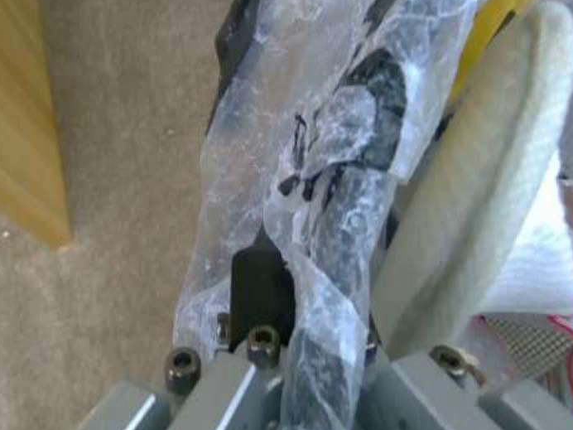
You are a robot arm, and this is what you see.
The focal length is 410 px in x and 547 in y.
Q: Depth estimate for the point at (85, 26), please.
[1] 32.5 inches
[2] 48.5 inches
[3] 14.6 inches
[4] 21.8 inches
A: 4
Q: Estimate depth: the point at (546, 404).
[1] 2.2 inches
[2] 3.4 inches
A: 2
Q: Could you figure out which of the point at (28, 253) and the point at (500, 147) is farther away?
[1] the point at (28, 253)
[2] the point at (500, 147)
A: 1
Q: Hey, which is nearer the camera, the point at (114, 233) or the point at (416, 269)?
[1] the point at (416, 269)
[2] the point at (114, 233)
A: 1
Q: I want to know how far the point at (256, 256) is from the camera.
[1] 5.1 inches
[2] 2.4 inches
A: 1
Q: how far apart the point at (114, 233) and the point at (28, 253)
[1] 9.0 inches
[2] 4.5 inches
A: 2
